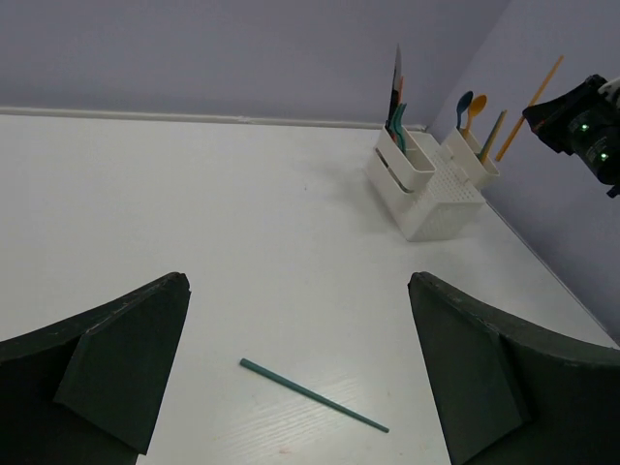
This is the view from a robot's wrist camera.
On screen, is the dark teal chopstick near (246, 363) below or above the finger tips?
below

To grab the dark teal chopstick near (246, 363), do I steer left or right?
left

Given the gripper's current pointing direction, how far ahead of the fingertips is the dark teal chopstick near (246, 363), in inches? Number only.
3.0

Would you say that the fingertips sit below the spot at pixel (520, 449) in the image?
no

